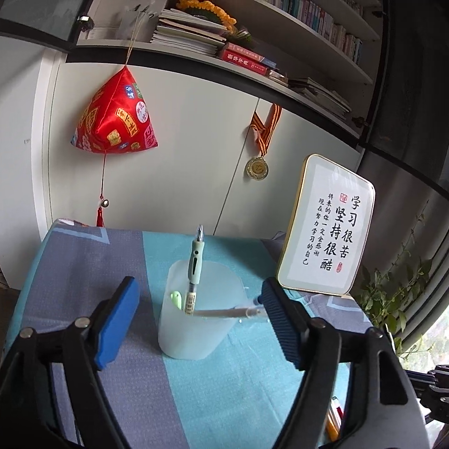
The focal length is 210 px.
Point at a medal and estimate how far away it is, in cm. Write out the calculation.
Location: (256, 167)
Opposite edges: (256, 156), (256, 180)
Apparent size = 180 - 156 = 24 px
True size ≈ 6.8 cm
Depth = focal length × true size / apparent size = 210 × 6.8 / 24 = 59.5 cm
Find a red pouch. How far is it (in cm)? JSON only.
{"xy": [114, 123], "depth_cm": 31.2}
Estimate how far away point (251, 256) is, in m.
0.40
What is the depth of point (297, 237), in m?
0.34
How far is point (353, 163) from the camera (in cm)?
67.5
